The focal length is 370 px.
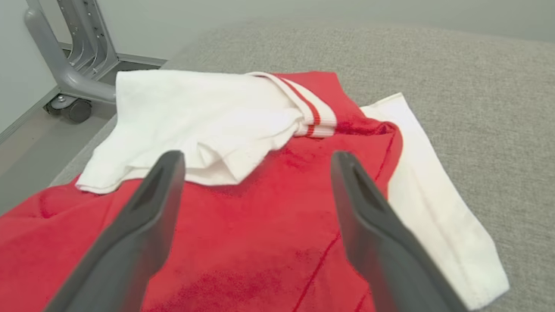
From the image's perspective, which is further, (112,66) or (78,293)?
(112,66)

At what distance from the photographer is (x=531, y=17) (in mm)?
583

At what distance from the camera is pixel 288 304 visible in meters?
0.13

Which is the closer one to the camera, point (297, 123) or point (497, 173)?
point (297, 123)

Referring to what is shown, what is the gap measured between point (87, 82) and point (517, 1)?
81.3cm

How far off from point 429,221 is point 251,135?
9.4cm

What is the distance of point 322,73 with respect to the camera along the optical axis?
24.4 centimetres

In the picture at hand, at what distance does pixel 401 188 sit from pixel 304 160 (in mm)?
59

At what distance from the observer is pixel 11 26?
0.65 meters

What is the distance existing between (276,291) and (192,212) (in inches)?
1.90

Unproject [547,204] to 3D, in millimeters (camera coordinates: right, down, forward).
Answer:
(136, 25, 196)

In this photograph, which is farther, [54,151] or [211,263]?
[54,151]

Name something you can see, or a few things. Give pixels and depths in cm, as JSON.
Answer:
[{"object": "garment", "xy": [232, 261], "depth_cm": 13.8}]

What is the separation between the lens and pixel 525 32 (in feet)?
1.97

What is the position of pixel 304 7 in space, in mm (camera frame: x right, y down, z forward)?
(48, -271, 668)

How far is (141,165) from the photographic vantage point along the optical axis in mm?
179

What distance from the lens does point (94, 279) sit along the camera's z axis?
6.5 centimetres

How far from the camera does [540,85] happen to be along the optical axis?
27.0 cm
